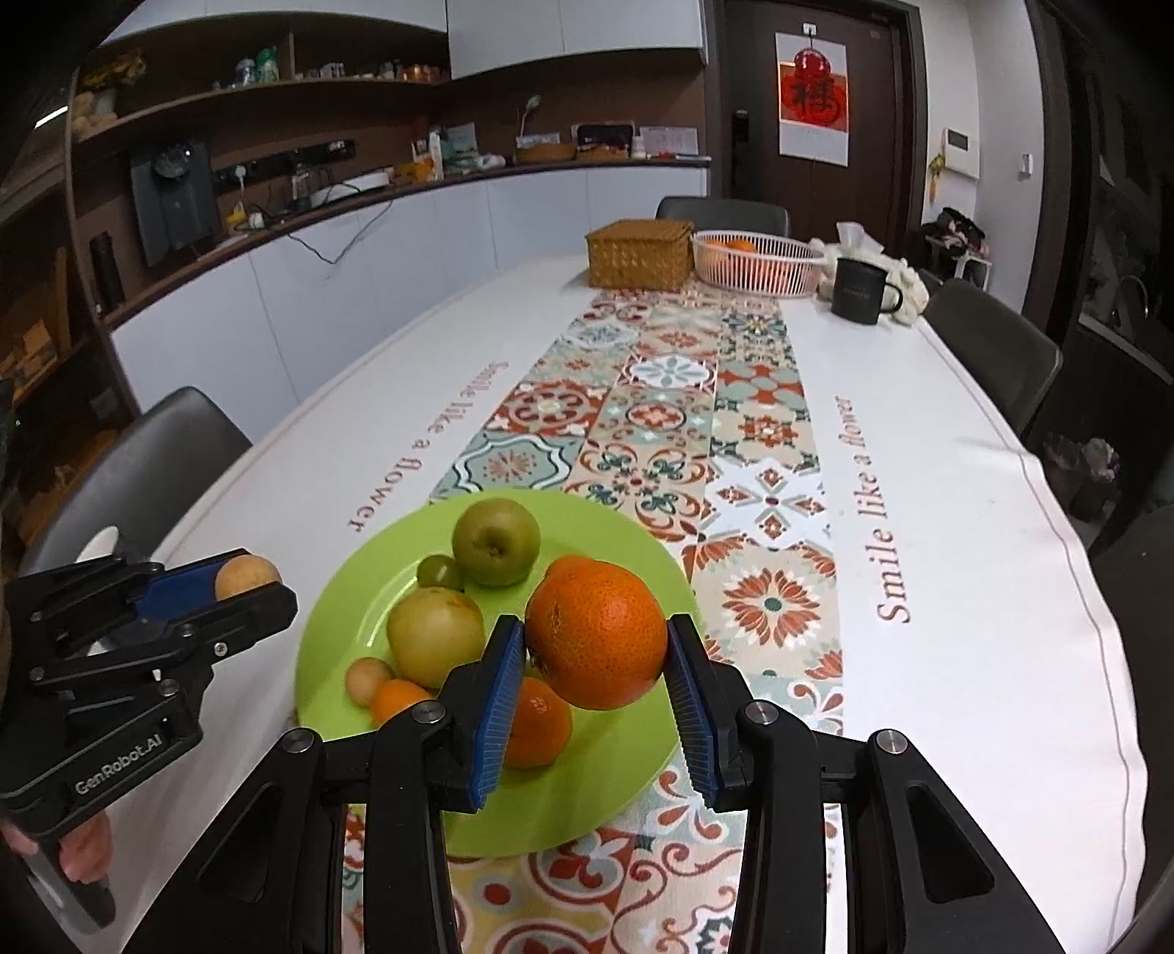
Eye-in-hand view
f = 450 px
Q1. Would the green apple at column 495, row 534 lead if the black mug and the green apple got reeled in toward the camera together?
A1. Yes.

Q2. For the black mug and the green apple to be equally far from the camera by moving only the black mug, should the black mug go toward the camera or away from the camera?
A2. Toward the camera.

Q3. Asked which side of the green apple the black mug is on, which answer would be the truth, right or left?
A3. Right.

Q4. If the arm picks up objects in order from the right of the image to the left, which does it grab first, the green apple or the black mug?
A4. The black mug.

